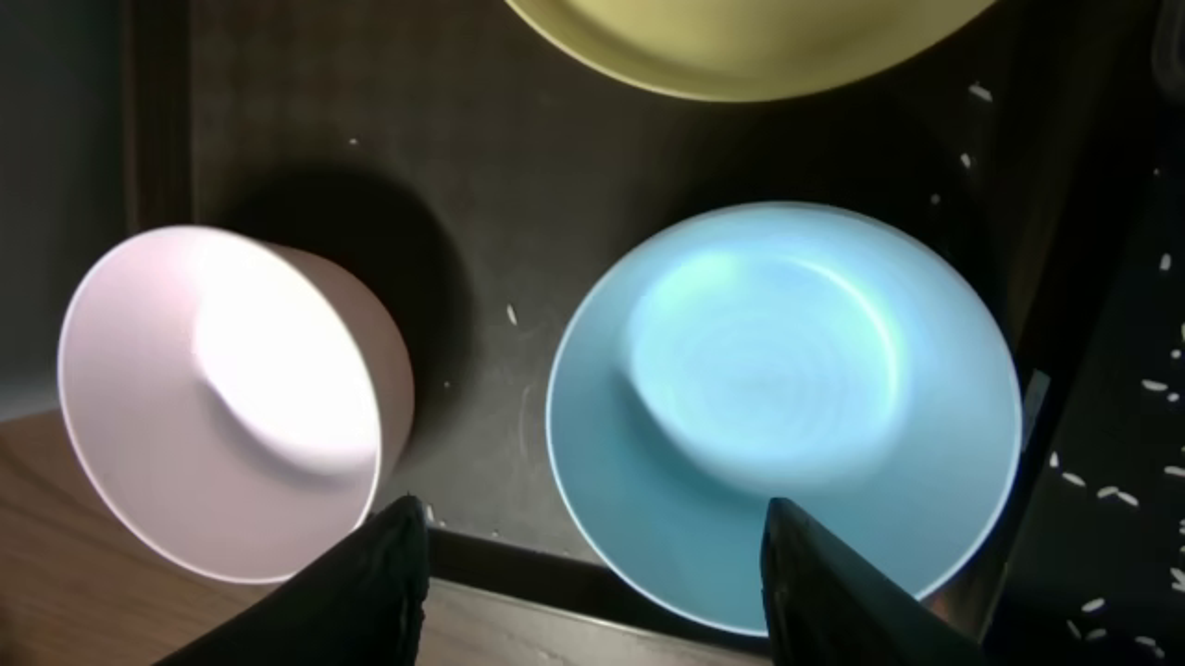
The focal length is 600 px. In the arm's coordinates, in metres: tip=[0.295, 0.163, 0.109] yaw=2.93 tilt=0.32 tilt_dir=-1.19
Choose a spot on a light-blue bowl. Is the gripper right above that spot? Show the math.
Light-blue bowl: pixel (784, 361)
Going straight down, the gripper lands at: (649, 379)
Offset right in the image ≈ 0.043 m
Offset up in the image ≈ 0.008 m
Image right, in the arm's axes = (cos(yaw), sin(yaw)) = (cos(2.93), sin(2.93)) = (-0.978, 0.210)
Image up, in the arm's axes = (-sin(yaw), cos(yaw)) = (-0.210, -0.978)
Move = offset right * image right + offset up * image up = 0.043 * (-0.978, 0.210) + 0.008 * (-0.210, -0.978) = (-0.044, 0.001) m
Target = tip + move = (0.295, 0.163) + (-0.044, 0.001) = (0.251, 0.164) m
Length of the move = sqrt((-0.044)^2 + 0.001^2) = 0.044 m
Lined up (within 0.02 m)? 0.044 >= 0.02, so no
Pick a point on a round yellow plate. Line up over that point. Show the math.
Round yellow plate: pixel (700, 49)
Going straight down, the gripper lands at: (649, 379)
Offset right in the image ≈ 0.013 m
Offset up in the image ≈ 0.104 m
Image right, in the arm's axes = (cos(yaw), sin(yaw)) = (cos(2.93), sin(2.93)) = (-0.978, 0.210)
Image up, in the arm's axes = (-sin(yaw), cos(yaw)) = (-0.210, -0.978)
Move = offset right * image right + offset up * image up = 0.013 * (-0.978, 0.210) + 0.104 * (-0.210, -0.978) = (-0.035, -0.099) m
Target = tip + move = (0.295, 0.163) + (-0.035, -0.099) = (0.260, 0.064) m
Length of the move = sqrt((-0.035)^2 + (-0.099)^2) = 0.105 m
Lined up already (within 0.02 m)? 0.105 >= 0.02, so no
